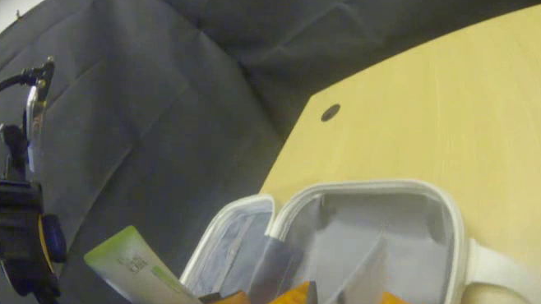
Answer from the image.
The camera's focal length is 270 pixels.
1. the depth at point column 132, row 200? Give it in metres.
0.957 metres.
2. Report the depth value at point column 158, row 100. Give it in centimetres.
About 99.4 centimetres from the camera.
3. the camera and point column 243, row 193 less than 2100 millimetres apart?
yep
